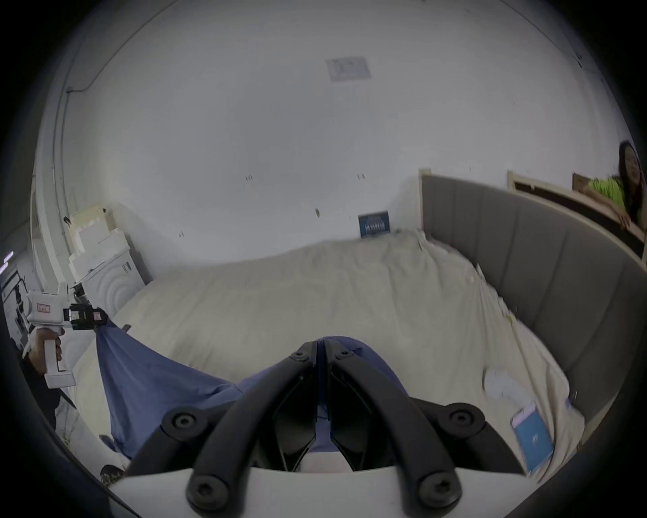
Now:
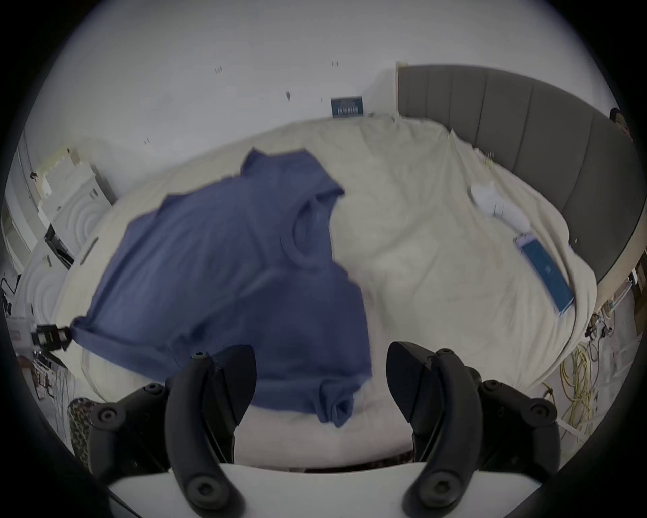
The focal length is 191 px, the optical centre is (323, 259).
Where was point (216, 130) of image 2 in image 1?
[249, 240]
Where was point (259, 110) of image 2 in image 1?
[290, 226]
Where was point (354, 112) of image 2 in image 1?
[381, 229]
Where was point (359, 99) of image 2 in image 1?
[385, 214]
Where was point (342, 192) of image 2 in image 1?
hidden
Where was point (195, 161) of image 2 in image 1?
[228, 274]
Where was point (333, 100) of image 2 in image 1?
[360, 217]
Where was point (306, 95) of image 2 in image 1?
[335, 212]
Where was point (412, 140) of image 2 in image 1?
[439, 293]
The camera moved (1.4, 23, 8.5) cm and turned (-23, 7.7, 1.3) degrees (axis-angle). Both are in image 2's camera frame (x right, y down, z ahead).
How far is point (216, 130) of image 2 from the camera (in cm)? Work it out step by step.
In image 1: (249, 240)
Lens distortion: too large to triangulate
Depth by eye ≈ 84.5 cm
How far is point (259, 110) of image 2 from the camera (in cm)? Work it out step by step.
In image 1: (290, 226)
Lens distortion: too large to triangulate
Depth by eye ≈ 81.7 cm
